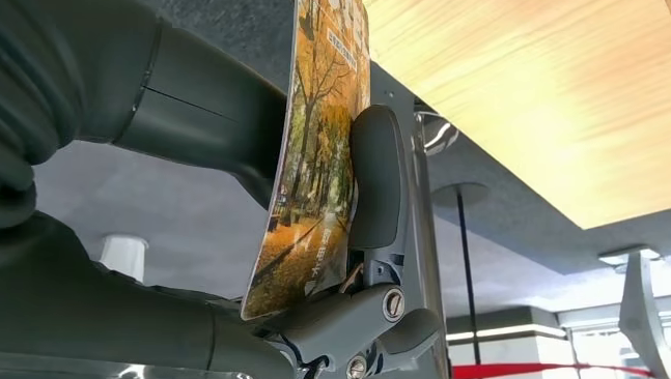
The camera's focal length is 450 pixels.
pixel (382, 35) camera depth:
0.249 meters
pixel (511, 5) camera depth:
0.231 meters
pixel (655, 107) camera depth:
0.307 meters
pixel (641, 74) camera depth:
0.277 meters
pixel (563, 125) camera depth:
0.326 meters
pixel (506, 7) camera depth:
0.232 meters
